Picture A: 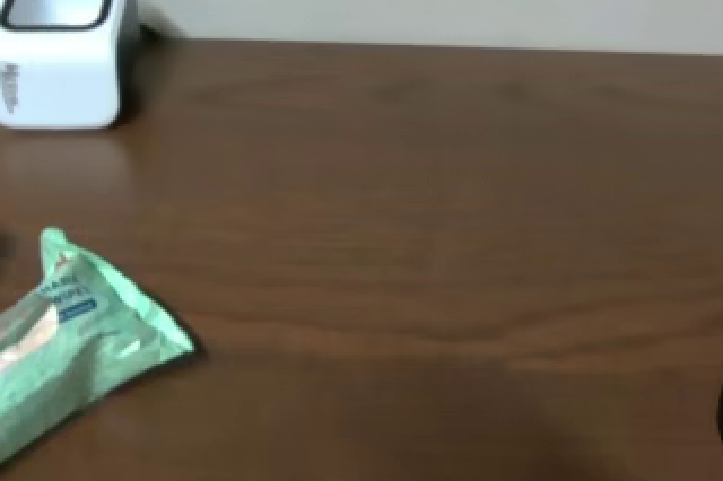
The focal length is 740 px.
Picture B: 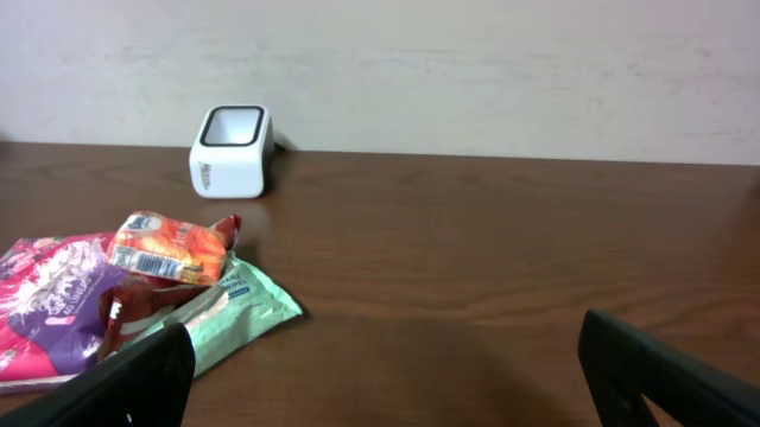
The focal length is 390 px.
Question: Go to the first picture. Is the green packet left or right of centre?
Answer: Left.

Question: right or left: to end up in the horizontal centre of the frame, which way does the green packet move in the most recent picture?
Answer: Right.

